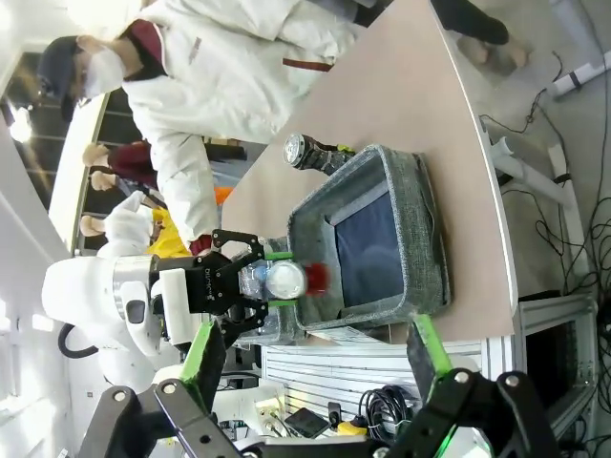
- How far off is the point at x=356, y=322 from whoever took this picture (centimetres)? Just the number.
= 45.5
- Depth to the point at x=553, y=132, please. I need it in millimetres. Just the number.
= 1023
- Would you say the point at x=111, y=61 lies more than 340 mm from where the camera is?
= yep
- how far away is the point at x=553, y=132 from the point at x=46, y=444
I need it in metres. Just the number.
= 4.954
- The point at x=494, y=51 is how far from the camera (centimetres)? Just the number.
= 123.7
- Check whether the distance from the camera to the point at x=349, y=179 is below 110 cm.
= yep
